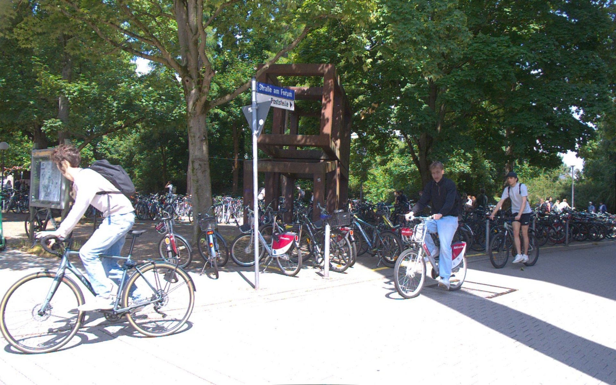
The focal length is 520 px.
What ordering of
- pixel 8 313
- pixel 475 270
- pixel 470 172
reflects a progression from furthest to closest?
pixel 470 172
pixel 475 270
pixel 8 313

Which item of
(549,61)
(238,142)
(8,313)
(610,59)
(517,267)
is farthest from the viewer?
(238,142)

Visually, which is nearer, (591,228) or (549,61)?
(549,61)

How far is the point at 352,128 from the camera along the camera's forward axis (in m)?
21.7

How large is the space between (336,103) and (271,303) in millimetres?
9455

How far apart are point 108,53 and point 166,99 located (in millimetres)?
8469

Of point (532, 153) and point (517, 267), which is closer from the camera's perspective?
point (517, 267)

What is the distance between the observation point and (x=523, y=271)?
1025cm

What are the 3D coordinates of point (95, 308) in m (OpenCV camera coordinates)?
(-2.54, 1.33, 6.06)

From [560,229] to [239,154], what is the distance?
1208 inches

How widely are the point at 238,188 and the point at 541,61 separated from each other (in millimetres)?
33252

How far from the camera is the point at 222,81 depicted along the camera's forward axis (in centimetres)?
3649

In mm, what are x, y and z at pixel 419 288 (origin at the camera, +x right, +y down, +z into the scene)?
(1630, 1439, 7899)

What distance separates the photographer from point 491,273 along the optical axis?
9.66 metres

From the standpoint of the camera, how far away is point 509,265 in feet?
35.1

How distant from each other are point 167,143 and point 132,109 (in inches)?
1094

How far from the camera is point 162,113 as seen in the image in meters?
18.6

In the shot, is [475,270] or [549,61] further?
[549,61]

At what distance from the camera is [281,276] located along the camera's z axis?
27.7 feet

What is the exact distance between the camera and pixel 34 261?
31.6ft

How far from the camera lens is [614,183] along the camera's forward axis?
1675 inches

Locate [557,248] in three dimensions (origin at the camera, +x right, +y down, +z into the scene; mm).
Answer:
(7287, 1689, 15458)

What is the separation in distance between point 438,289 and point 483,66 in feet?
23.9
